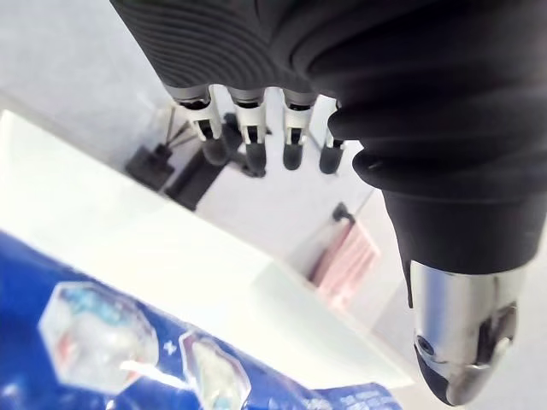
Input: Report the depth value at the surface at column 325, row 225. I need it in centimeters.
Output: Maybe 89.6 cm.
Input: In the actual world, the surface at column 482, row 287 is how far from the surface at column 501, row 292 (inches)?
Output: Roughly 0.2 in in a straight line.
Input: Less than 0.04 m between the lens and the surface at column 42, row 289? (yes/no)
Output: no
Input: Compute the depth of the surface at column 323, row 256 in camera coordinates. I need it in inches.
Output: It's about 36.2 in away.
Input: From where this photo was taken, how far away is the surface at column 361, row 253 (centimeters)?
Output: About 101.6 cm from the camera.
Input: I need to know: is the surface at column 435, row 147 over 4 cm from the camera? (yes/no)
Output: yes
